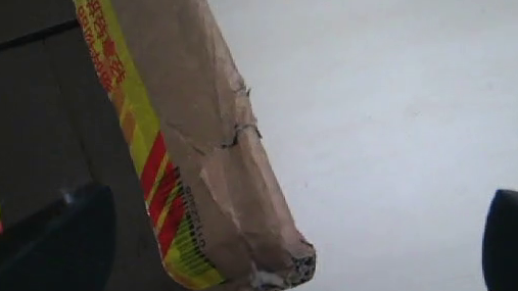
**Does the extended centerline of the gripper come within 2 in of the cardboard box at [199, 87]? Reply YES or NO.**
YES.

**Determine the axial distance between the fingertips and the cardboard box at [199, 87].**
3.5 in.

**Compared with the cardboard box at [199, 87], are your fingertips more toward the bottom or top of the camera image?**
Bottom.

